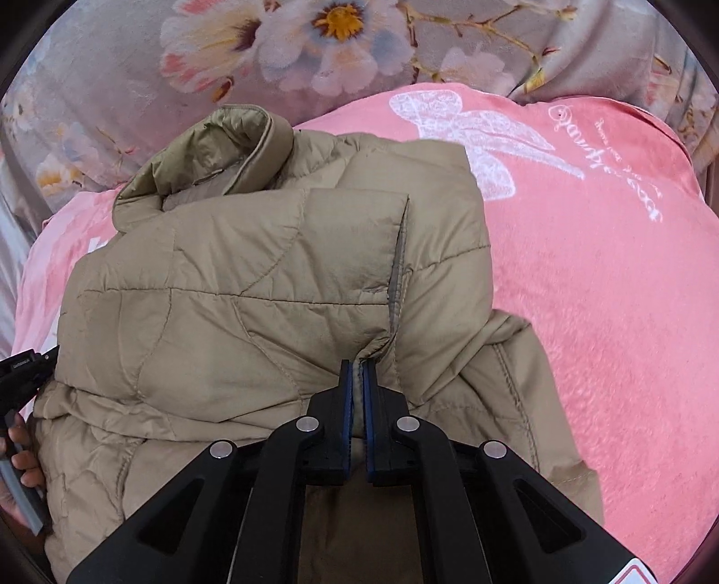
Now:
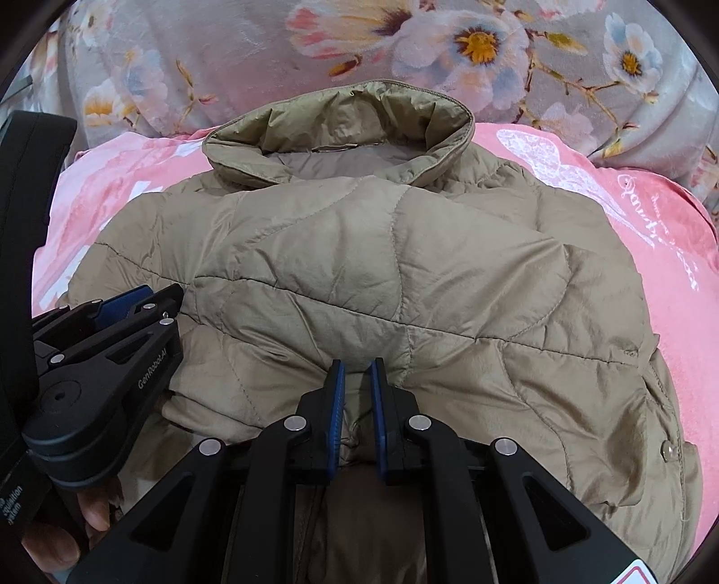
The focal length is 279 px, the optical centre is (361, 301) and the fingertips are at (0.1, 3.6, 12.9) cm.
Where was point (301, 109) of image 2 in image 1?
[171, 155]
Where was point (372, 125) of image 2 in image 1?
[227, 148]
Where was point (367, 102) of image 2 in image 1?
[218, 129]
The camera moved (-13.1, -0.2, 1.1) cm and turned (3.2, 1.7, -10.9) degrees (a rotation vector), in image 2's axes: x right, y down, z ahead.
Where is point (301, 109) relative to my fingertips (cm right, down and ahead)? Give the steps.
Match in image 1: (171, 155)
Lens distortion: too large to triangulate
Estimated depth ≈ 22.6 cm
Right of the camera ≈ -5.9 cm
Down from the camera ≈ -19.3 cm
From the fingertips = (right, down, depth) - fingertips = (-5.9, -19.3, 22.6) - (0.1, 3.6, 12.9) = (-6.0, -22.9, 9.7) cm
Would the fingertips close on that exact spot? no
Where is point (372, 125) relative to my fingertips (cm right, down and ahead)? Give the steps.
Match in image 1: (227, 148)
Lens distortion: too large to triangulate
Estimated depth ≈ 23.9 cm
Right of the camera ≈ 1.2 cm
Down from the camera ≈ -17.6 cm
From the fingertips = (right, down, depth) - fingertips = (1.2, -17.6, 23.9) - (0.1, 3.6, 12.9) = (1.1, -21.2, 11.0) cm
Would the fingertips close on that exact spot? no
